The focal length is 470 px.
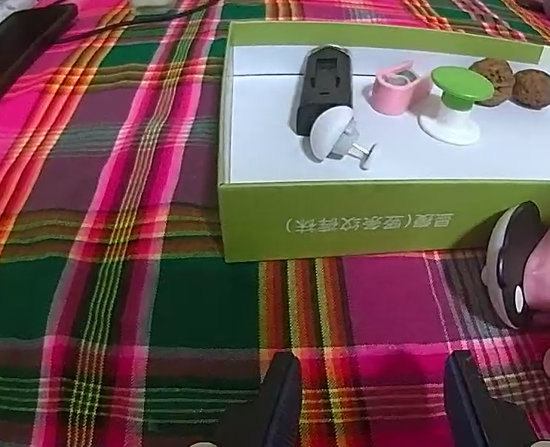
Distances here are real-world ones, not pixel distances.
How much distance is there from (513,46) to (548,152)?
0.268 feet

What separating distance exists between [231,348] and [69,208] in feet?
0.33

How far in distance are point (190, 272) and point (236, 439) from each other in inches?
3.47

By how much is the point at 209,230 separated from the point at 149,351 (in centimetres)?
5.4

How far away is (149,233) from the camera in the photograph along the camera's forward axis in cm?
17.8

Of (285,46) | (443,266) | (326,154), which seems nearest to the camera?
(443,266)

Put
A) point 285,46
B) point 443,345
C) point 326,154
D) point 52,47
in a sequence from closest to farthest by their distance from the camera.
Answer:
point 443,345, point 326,154, point 285,46, point 52,47

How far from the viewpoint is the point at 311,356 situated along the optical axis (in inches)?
5.58

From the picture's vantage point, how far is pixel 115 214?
0.615 feet

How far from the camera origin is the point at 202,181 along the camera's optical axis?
0.650 ft

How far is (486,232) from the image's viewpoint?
164 mm

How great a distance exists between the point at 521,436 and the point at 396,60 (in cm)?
23.7

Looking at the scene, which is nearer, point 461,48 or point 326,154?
point 326,154

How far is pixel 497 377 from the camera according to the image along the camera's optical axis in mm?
133

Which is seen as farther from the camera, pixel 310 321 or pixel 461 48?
pixel 461 48

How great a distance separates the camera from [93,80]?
0.27 metres

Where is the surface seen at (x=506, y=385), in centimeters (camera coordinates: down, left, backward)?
(5.3, -7.4, -13.1)

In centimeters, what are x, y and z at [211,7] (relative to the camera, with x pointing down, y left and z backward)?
(-18.1, 6.0, -36.1)

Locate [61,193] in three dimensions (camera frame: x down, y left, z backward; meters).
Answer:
(-0.014, 0.098, -0.196)

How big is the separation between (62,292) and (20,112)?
150 mm

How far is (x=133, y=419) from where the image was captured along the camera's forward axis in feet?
0.41

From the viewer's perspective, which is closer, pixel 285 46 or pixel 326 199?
pixel 326 199

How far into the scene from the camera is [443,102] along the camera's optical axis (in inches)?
8.67
